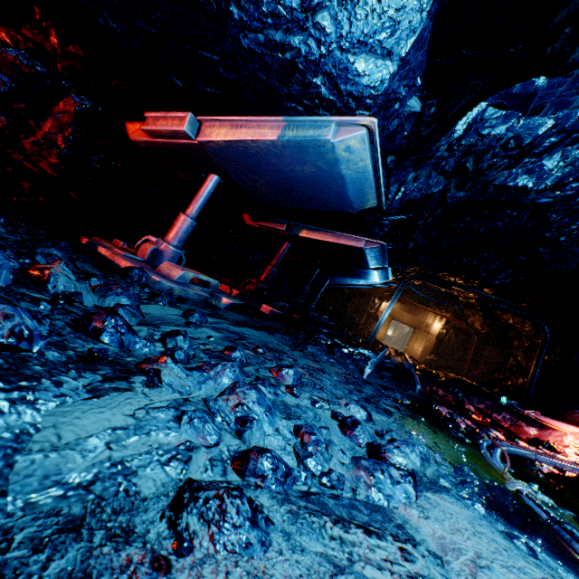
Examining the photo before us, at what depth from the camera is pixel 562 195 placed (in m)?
3.97

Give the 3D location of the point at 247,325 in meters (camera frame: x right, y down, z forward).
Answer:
(-0.51, 0.44, 3.53)

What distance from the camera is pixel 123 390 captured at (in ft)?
3.51

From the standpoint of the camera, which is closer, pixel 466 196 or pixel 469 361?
pixel 466 196

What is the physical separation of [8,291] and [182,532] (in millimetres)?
1356

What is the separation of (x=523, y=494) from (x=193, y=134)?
179 inches

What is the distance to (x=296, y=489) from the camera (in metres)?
1.12

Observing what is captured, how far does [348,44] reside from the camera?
2137mm

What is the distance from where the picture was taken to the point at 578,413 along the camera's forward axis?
809cm

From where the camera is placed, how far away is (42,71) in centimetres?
374

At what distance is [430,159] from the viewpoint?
13.7ft

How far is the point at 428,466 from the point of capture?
187 cm

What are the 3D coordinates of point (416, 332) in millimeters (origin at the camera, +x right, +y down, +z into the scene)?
(9982, 3375, 22734)

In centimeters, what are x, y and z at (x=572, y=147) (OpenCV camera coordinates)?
(336, -169, 344)

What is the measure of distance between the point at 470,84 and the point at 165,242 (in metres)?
4.89

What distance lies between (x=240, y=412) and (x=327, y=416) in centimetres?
87

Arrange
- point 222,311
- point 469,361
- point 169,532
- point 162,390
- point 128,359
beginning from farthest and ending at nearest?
point 469,361, point 222,311, point 128,359, point 162,390, point 169,532

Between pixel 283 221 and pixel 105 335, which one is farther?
pixel 283 221

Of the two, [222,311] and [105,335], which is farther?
[222,311]

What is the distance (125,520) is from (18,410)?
1.37ft

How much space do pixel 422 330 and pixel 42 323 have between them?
957 inches

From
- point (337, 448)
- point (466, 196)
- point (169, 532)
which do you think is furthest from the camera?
point (466, 196)

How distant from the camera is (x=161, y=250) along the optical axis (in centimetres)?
397
